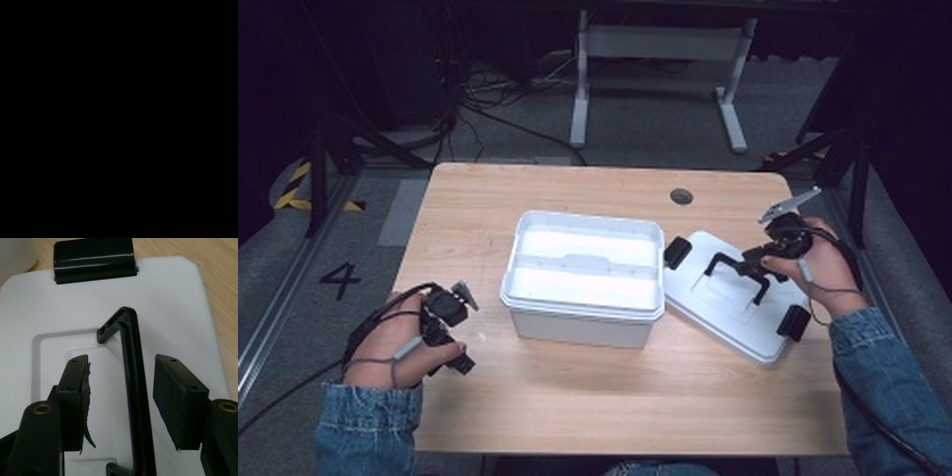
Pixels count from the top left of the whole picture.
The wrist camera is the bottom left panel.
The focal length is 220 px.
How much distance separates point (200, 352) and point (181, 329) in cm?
2.3

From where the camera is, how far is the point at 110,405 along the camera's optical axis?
162mm

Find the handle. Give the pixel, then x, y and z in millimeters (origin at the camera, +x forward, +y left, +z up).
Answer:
[134, 368], at (95, -6, -5)

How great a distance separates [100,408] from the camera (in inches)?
6.37

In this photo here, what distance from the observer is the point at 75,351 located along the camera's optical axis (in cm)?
17.2

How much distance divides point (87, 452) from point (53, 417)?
10.3cm

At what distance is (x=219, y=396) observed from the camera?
15.9 cm

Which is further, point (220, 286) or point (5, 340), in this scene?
point (220, 286)

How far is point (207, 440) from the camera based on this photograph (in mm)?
72

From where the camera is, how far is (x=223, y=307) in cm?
20.2

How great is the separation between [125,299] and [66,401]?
0.124m

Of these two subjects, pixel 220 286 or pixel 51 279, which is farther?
pixel 220 286

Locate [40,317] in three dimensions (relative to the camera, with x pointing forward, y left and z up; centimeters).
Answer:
(17.3, 6.5, 3.2)

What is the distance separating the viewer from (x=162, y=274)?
0.598 feet

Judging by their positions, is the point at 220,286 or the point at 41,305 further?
the point at 220,286

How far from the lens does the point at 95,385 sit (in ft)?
0.545

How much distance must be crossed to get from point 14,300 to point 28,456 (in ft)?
0.527

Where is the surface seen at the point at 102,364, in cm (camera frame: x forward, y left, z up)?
(16.9, 1.3, -0.6)
